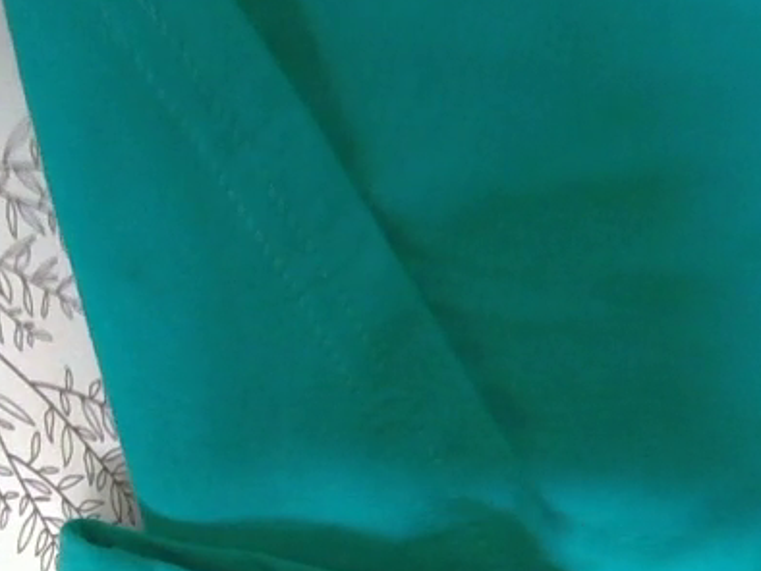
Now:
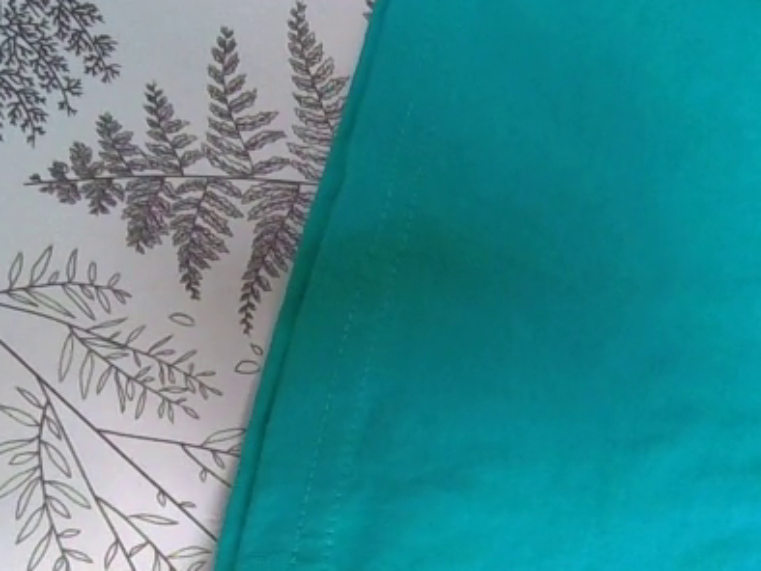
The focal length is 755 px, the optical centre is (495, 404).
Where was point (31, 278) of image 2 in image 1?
out of view
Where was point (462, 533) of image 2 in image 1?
[190, 253]
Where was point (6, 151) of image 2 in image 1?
out of view
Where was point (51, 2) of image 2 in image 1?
out of view
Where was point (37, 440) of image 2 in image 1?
out of view
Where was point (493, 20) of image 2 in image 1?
out of view
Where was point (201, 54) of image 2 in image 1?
out of view
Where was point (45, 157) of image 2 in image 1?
out of view
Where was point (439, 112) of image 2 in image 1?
out of view
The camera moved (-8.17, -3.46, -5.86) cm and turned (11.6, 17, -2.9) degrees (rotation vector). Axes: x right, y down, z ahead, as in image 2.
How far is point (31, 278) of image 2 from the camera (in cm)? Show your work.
Same point in image 1: out of view, so can't triangulate
Estimated depth ≈ 15.3 cm
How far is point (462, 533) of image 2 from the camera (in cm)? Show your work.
Same point in image 1: (190, 253)
Lens distortion: small
Without the rotation = (190, 253) rotated by (-11.6, -17, 2.9) degrees = (-98, 372)
Disparity in x = -98 - 462 = -560 px
Pixels from centre = -98 - 495 = -593 px
Depth = (focal length · move right - pixels from centre · move ahead) / disparity = (755 · (-8.17) - (-593) · (-5.86)) / (-560) = (-6168.35 - 3474.98) / (-560) = -9643.33 / (-560) = 17.2 cm
